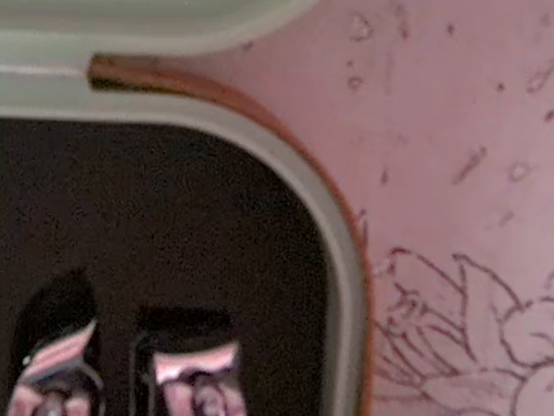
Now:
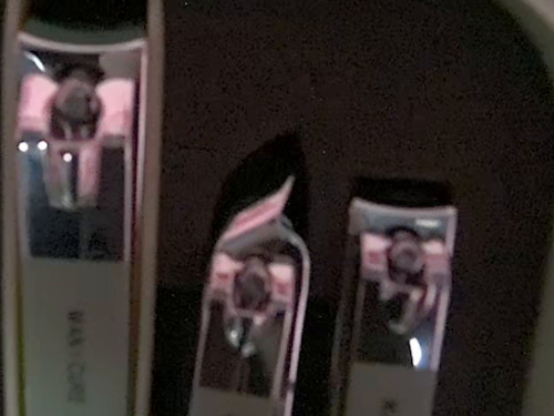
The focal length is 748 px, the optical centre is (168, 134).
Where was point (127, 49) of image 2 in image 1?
out of view
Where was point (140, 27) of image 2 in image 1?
out of view
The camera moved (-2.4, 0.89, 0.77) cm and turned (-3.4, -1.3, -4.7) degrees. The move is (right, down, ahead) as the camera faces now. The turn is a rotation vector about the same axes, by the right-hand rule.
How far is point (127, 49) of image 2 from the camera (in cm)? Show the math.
In image 1: out of view, so can't triangulate
Depth by eye ≈ 8.3 cm
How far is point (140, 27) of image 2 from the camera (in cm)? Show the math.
In image 1: out of view, so can't triangulate
Depth by eye ≈ 8.4 cm
